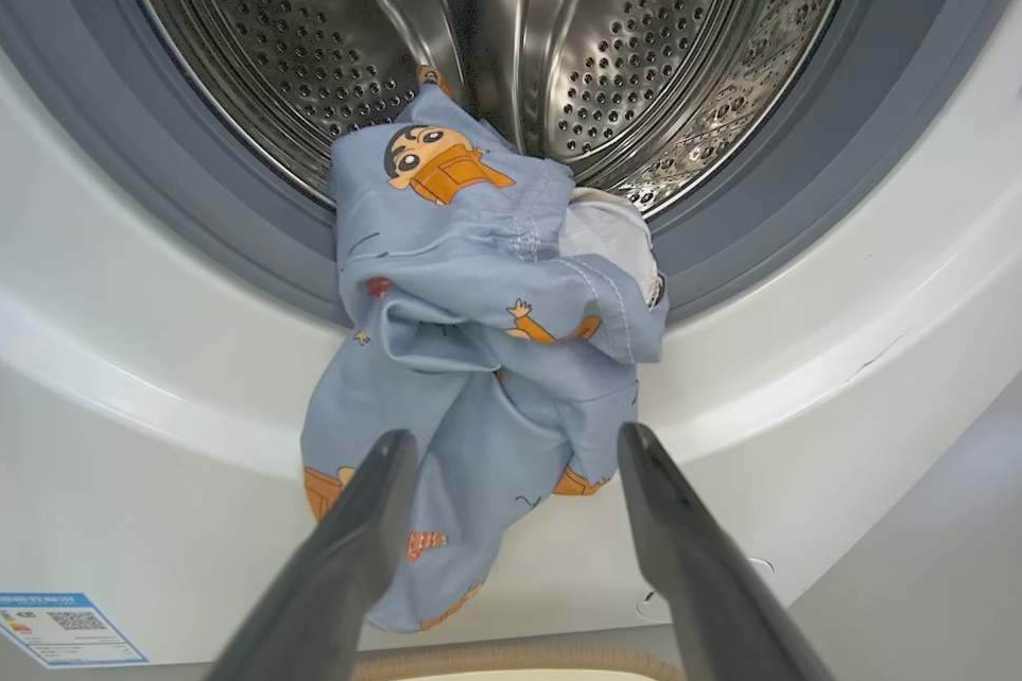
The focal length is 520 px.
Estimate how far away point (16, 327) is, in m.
0.18
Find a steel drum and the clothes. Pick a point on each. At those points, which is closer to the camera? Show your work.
Steel drum: pixel (512, 44), depth ≈ 45.6 cm
Clothes: pixel (480, 330), depth ≈ 17.1 cm
Compare the depths: 17.1 < 45.6
Closer to the camera: clothes
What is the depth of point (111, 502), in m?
0.23
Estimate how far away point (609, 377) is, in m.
0.18
